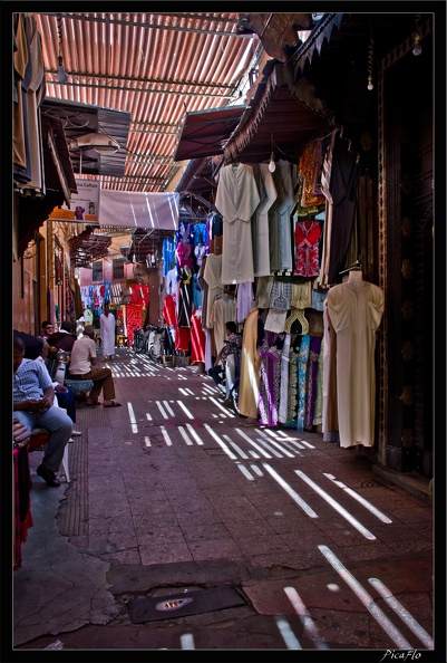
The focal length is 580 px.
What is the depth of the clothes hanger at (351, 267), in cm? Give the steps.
Edge pixels: (339, 276), (360, 262)
Actual size: about 23.9 cm
Apparent size = sqrt((360 - 339)^2 + (276 - 262)^2) = 25 px
Distance = focal length * actual size / apparent size = 580 * 23.9 / 25 = 554.5 cm
